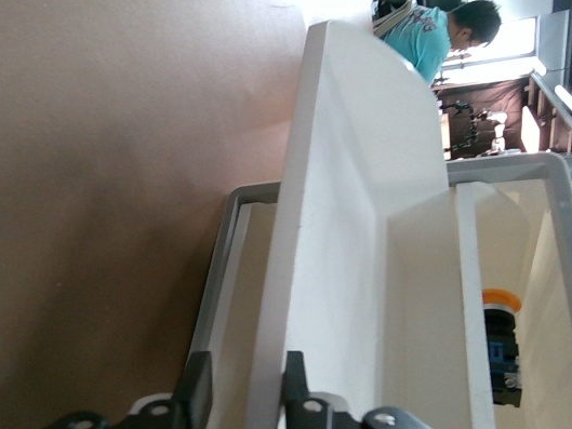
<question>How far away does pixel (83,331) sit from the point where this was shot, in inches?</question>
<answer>I'd say 9.7 in.</answer>
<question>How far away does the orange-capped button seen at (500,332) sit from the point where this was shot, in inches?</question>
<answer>I'd say 12.3 in.</answer>
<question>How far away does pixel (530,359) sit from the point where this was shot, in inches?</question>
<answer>I'd say 14.3 in.</answer>
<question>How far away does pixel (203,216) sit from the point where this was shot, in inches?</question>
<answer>I'd say 14.9 in.</answer>
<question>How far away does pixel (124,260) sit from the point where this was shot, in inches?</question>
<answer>I'd say 11.1 in.</answer>
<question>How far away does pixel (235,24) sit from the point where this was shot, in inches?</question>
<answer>I'd say 17.9 in.</answer>
